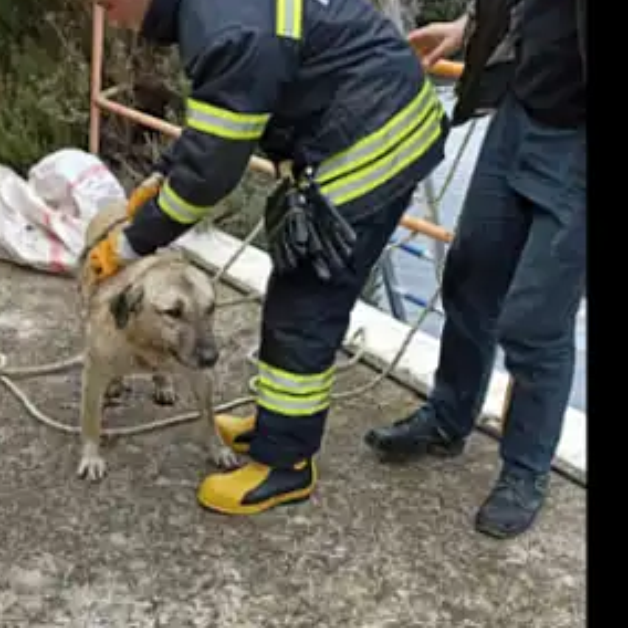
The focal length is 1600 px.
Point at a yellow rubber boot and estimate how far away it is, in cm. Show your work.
Position in the image: (257, 487)
Endpoints: (197, 498), (315, 478)
Apparent span = √((315 - 197)² + (498 - 478)²) = 120 px
Physical span ≈ 28.5 cm
Distance = focal length × physical span / apparent span = 1600 × 28.5 / 120 = 380.0 cm
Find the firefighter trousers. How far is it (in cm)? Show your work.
Position in the image: (310, 341)
Endpoints: (262, 463), (410, 186)
Apparent span = √((410 - 262)² + (463 - 186)²) = 314 px
Physical span ≈ 74.3 cm
Distance = focal length × physical span / apparent span = 1600 × 74.3 / 314 = 378.6 cm
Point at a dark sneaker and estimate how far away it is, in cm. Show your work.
Position in the image: (414, 438)
Endpoints: (365, 438), (465, 438)
Apparent span = 465 - 365 = 100 px
Physical span ≈ 25.5 cm
Distance = focal length × physical span / apparent span = 1600 × 25.5 / 100 = 408.0 cm
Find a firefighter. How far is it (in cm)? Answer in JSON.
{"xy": [284, 109], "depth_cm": 374.8}
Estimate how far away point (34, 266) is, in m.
5.732
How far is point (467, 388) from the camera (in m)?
4.033
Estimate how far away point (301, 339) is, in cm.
377.2
